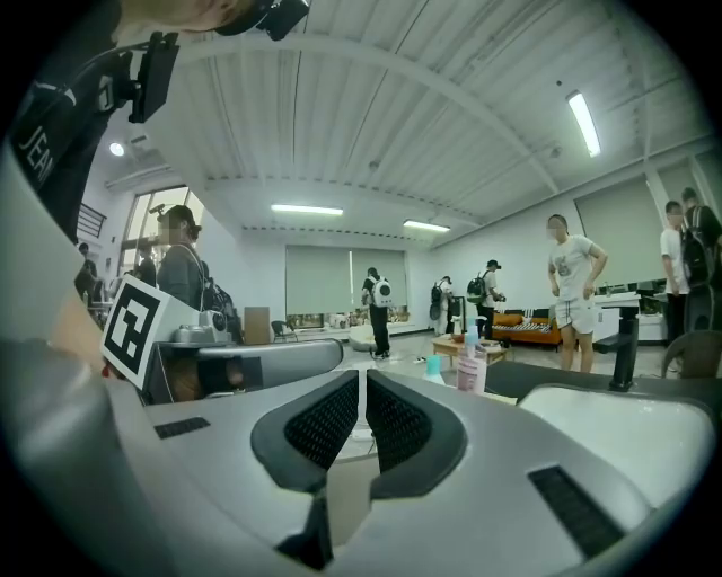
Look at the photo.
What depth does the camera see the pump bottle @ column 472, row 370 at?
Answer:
0.3 m
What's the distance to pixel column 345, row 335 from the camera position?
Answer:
4.1 m
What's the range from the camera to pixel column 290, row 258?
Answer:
4.1 m
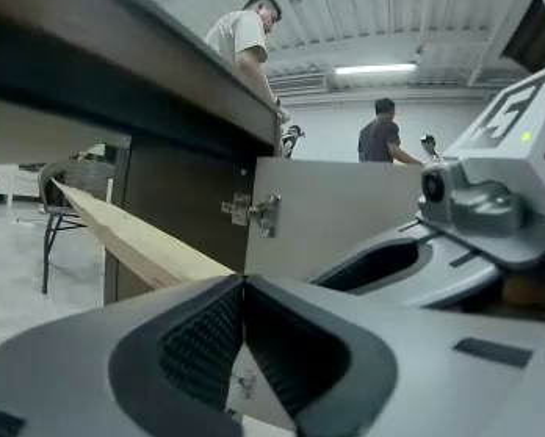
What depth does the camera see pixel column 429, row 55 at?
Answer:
2.5 m
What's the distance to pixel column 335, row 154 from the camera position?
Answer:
4.3 m
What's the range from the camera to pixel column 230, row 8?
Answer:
2.2 m
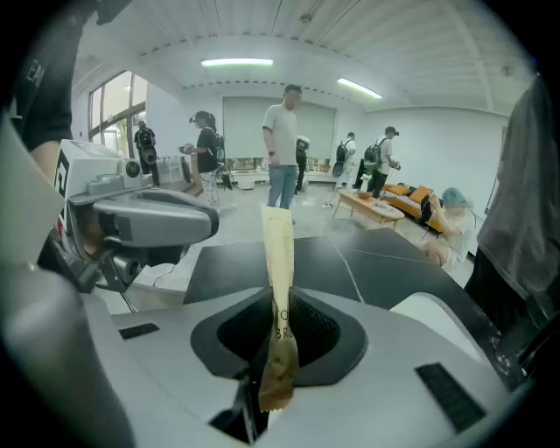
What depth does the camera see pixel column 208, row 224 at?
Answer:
0.1 m
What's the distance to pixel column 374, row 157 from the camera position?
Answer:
1.9 m
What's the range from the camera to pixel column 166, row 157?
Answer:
2.4 m
